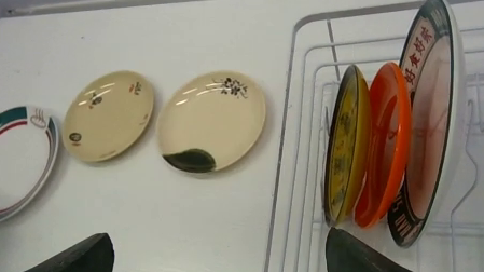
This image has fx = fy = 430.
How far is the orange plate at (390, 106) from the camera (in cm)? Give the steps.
Actual size ≈ 12.9 cm
Opposite edges: (377, 222), (396, 64)
Apparent size = √((396 − 377)² + (222 − 64)²) = 159 px
Distance from the camera = focal length × actual size / apparent size = 430 × 12.9 / 159 = 34.9 cm
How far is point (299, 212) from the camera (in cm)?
46.4
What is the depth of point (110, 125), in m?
0.61
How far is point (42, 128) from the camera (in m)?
0.65
